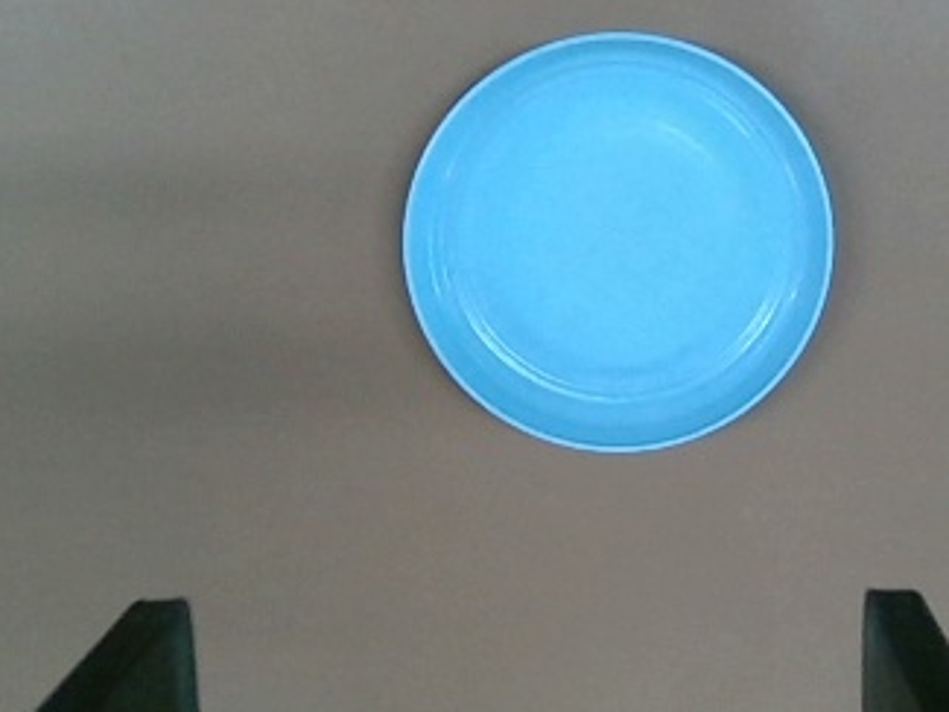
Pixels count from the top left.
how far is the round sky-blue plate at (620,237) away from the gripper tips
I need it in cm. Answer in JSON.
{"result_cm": 38.0}
